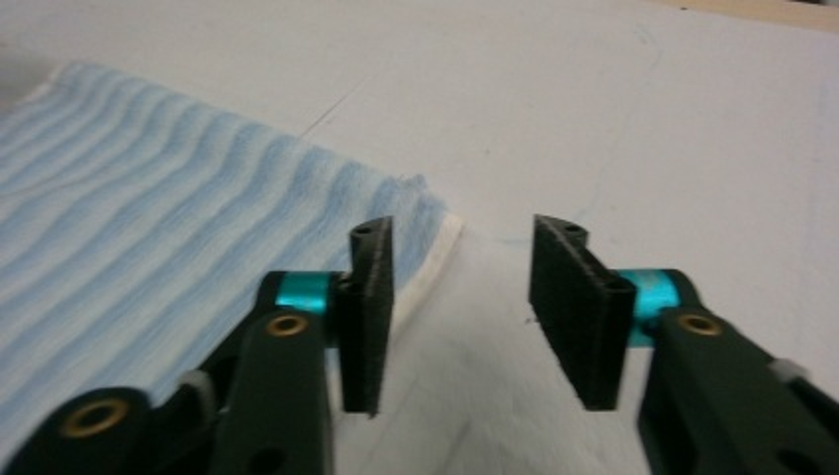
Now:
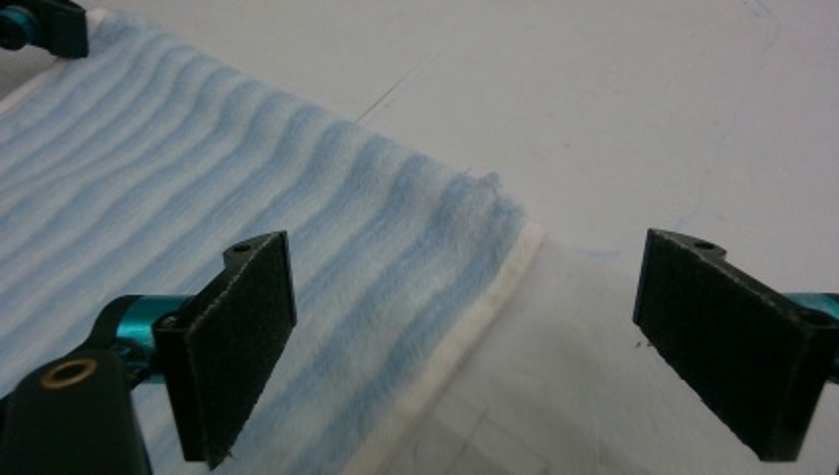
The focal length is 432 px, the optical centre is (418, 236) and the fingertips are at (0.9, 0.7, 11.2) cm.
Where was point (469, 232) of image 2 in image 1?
[399, 227]
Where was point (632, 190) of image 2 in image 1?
[541, 187]
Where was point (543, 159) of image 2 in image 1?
[465, 163]
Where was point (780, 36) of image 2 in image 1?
[662, 59]
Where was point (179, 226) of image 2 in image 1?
[128, 237]
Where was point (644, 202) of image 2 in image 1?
[551, 197]
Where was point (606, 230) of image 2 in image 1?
[518, 222]
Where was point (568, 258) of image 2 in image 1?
[487, 246]
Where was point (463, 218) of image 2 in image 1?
[393, 215]
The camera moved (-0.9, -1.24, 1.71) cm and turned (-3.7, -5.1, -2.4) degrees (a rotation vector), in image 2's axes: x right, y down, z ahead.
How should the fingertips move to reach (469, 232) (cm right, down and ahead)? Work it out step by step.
Match in image 1: (399, 227)
Lens distortion: small
With the camera's turn undone = (399, 227) rotated by (3.7, 5.1, 2.4) degrees = (438, 199)
Parallax in y = 199 - 232 = -33 px
Pixels from centre = 199 - 236 = -37 px
Depth = (focal length × move down - pixels from centre × move ahead) / parallax = (432 × (-1.24) - (-37) × 1.71) / (-33) = (-535.68 - (-63.27)) / (-33) = -472.41 / (-33) = 14.3 cm
Right of the camera = (x - centre x) × depth / focal length = (469 - 418) × 14.3 / 432 = 1.7 cm
Down from the camera = (y - centre y) × depth / focal length = (232 - 236) × 14.3 / 432 = -0.1 cm
Offset = (right, down, depth) - fingertips = (1.7, -0.1, 14.3) - (0.9, 0.7, 11.2) = (0.8, -0.8, 3.1) cm
Would closing now pinch that exact spot? no
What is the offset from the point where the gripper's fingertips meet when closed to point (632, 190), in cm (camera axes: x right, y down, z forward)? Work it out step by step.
Match in image 1: (541, 187)
Lens distortion: small
With the camera's turn undone = (541, 187) rotated by (3.7, 5.1, 2.4) degrees = (588, 163)
Parallax in x = 588 - 632 = -44 px
Pixels from centre = 588 - 418 = 170 px
Depth = (focal length × move right - pixels from centre × move ahead) / parallax = (432 × (-0.9) - 170 × 1.71) / (-44) = (-388.8 - 290.7) / (-44) = -679.5 / (-44) = 15.4 cm
Right of the camera = (x - centre x) × depth / focal length = (632 - 418) × 15.4 / 432 = 7.6 cm
Down from the camera = (y - centre y) × depth / focal length = (190 - 236) × 15.4 / 432 = -1.6 cm
Offset = (right, down, depth) - fingertips = (7.6, -1.6, 15.4) - (0.9, 0.7, 11.2) = (6.7, -2.3, 4.2) cm
Would closing now pinch that exact spot? no
